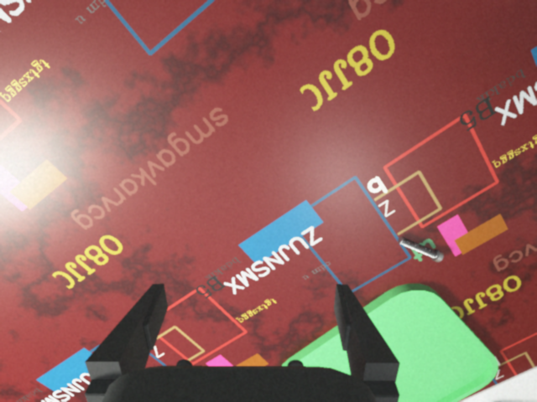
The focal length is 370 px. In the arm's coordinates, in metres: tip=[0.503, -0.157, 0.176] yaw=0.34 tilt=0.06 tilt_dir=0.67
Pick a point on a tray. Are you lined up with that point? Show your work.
Tray: pixel (419, 346)
Where the gripper would land: (248, 159)
Error right in the picture: about 0.198 m
Error up in the picture: about -0.243 m
Picture right, in the arm's axes = (cos(yaw), sin(yaw)) = (cos(0.34), sin(0.34)) = (0.943, 0.333)
Picture up, in the arm's axes = (-sin(yaw), cos(yaw)) = (-0.333, 0.943)
Move = error right * picture right + error up * picture up = 0.198 * (0.943, 0.333) + (-0.243) * (-0.333, 0.943) = (0.268, -0.163) m
Goal = tip + move = (0.503, -0.157) + (0.268, -0.163) = (0.771, -0.320) m
Length of the move = sqrt(0.268^2 + (-0.163)^2) = 0.314 m
Lined up (within 0.02 m)? 0.314 >= 0.02, so no
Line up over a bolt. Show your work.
Bolt: pixel (422, 249)
Where the gripper would land: (248, 159)
Error right in the picture: about 0.174 m
Error up in the picture: about -0.099 m
Picture right, in the arm's axes = (cos(yaw), sin(yaw)) = (cos(0.34), sin(0.34)) = (0.943, 0.333)
Picture up, in the arm's axes = (-sin(yaw), cos(yaw)) = (-0.333, 0.943)
Move = error right * picture right + error up * picture up = 0.174 * (0.943, 0.333) + (-0.099) * (-0.333, 0.943) = (0.197, -0.035) m
Goal = tip + move = (0.503, -0.157) + (0.197, -0.035) = (0.700, -0.192) m
Length of the move = sqrt(0.197^2 + (-0.035)^2) = 0.200 m
Lined up before moving (within 0.02 m)? 0.200 >= 0.02, so no
